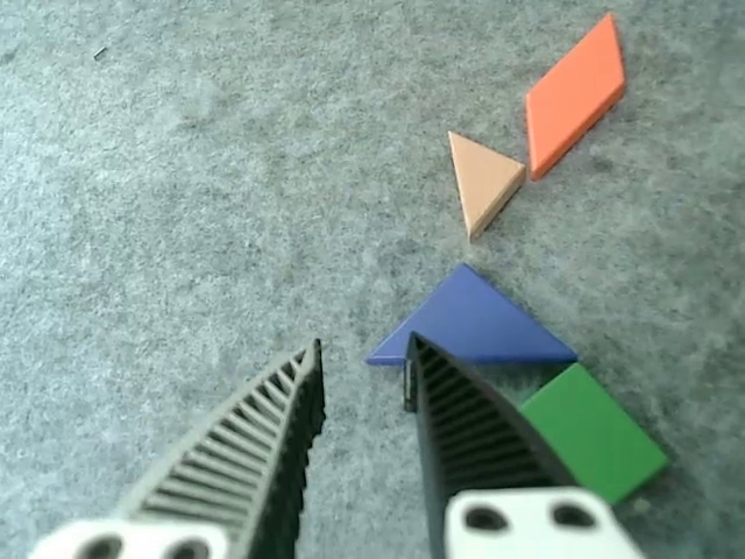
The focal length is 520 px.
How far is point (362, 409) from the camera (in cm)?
17.2
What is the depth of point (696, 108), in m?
0.179
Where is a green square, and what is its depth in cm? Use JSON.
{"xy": [611, 457], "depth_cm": 14.1}
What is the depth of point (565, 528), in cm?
7.3
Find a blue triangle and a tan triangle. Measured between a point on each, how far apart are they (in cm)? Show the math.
Blue triangle: pixel (467, 317), depth ~ 16.6 cm
Tan triangle: pixel (490, 177), depth ~ 18.2 cm
Offset in the image plane ~ 4.9 cm
Depth offset = 18.2 - 16.6 = 1.6 cm
Distance = sqrt(offset in the image plane**2 + depth offset**2) = sqrt(4.9**2 + 1.6**2) = 5.2 cm
